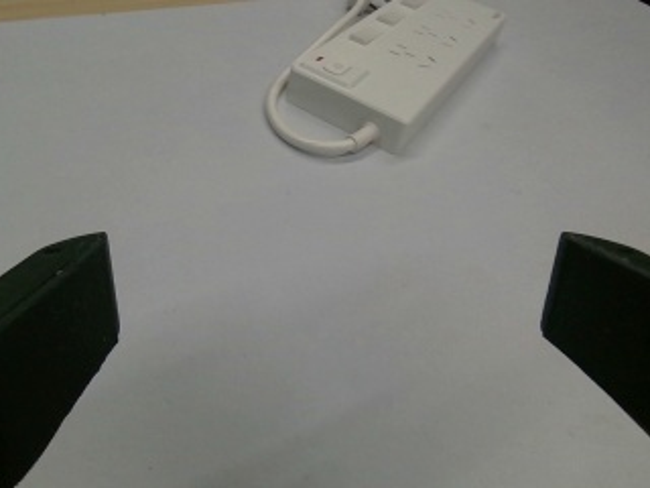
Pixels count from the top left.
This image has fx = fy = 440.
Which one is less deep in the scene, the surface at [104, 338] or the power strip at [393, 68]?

surface at [104, 338]

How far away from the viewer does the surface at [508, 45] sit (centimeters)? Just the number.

40.4

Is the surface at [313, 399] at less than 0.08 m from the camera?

No

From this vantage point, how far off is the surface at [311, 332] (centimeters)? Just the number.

19.1

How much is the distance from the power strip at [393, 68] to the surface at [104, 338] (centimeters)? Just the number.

26.8

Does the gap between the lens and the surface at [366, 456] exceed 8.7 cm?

Yes

